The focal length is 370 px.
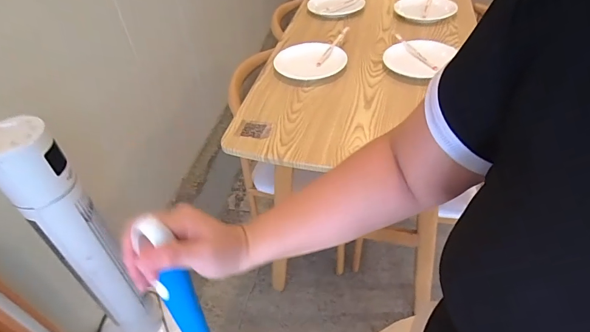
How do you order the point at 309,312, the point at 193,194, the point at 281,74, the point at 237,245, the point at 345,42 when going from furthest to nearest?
the point at 193,194
the point at 309,312
the point at 345,42
the point at 281,74
the point at 237,245

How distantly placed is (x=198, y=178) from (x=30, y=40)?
86.9cm

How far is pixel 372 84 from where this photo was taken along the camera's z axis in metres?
0.918

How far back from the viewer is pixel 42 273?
1.171 metres

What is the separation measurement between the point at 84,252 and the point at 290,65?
68.7 cm

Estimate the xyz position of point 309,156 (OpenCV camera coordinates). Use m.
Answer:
(0.030, -0.019, 0.747)

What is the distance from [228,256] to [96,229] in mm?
682

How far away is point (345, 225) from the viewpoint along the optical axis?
0.367m

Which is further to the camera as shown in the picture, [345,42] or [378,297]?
[378,297]

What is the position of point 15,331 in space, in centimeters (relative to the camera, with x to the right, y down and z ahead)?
(-66.4, 39.4, 85.0)

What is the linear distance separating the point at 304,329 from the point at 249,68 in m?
0.852

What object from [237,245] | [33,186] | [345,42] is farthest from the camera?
[345,42]

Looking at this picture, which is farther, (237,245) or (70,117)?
(70,117)

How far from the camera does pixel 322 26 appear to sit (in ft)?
4.016

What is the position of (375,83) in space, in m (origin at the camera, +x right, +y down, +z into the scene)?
(0.201, -0.206, 0.920)

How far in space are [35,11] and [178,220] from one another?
5.070ft

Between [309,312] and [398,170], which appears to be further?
[309,312]

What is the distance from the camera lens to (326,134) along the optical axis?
2.599ft

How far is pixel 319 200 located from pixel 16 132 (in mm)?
645

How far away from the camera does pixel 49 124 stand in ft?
5.592

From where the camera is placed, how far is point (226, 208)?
156.1 cm

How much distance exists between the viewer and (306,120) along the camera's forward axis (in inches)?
32.81

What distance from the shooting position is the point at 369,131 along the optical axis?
78.4cm
